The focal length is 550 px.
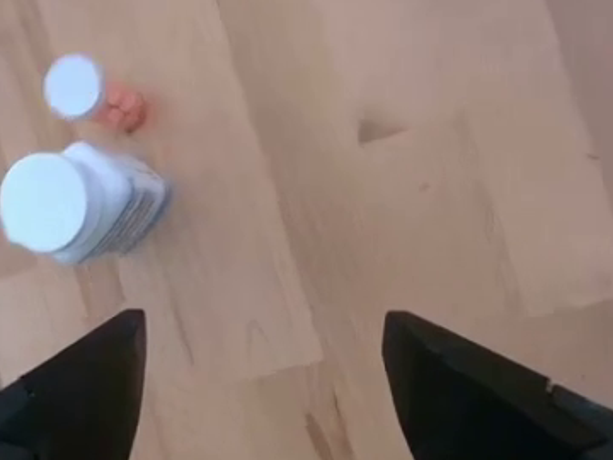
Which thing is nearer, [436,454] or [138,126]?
[436,454]

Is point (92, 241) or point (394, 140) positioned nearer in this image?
point (92, 241)

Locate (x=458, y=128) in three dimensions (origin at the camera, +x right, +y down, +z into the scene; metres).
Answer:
(0.070, -0.047, 0.273)

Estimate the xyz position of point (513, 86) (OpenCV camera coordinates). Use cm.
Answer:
(9.3, -6.6, 27.1)

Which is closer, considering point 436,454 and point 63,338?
point 436,454

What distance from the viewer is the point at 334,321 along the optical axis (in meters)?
0.280

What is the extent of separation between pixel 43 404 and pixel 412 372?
6.0cm

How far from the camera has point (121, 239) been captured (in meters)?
0.246

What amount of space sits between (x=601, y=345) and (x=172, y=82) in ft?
0.792

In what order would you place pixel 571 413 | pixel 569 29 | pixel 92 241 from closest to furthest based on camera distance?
pixel 571 413, pixel 92 241, pixel 569 29

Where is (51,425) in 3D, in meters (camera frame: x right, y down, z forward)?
(-0.029, 0.022, 0.058)

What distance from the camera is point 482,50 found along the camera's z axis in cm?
27.1

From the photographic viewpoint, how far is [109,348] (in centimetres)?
8.0

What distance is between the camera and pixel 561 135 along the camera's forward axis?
0.270m

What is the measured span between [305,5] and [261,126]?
0.205 ft

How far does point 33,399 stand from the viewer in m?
0.063

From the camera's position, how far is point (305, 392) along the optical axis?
282 millimetres

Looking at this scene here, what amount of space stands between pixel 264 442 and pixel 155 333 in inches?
3.19

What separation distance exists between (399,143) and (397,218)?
1.42 inches

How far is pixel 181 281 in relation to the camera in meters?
0.285

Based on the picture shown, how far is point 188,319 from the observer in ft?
0.935

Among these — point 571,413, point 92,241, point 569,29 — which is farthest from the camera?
point 569,29

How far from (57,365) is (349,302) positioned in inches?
8.42
